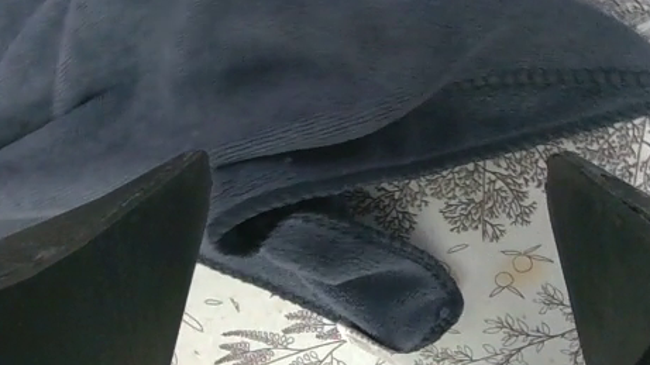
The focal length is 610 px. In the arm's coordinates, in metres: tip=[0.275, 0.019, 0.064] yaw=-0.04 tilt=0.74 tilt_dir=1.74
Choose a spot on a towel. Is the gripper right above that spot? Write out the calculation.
Towel: pixel (264, 35)
Going straight down, the gripper lands at: (406, 122)
Offset right in the image ≈ -0.044 m
Offset up in the image ≈ 0.027 m
Image right, in the arm's axes = (cos(yaw), sin(yaw)) = (cos(-0.04), sin(-0.04)) = (0.999, -0.040)
Image up, in the arm's axes = (-sin(yaw), cos(yaw)) = (0.040, 0.999)
Move = offset right × image right + offset up × image up = -0.044 × (0.999, -0.040) + 0.027 × (0.040, 0.999) = (-0.043, 0.029) m
Target = tip + move = (0.275, 0.019) + (-0.043, 0.029) = (0.232, 0.048) m
Length of the move = √((-0.043)² + 0.029²) = 0.052 m
Lined up (within 0.02 m)? 0.052 ≥ 0.02, so no
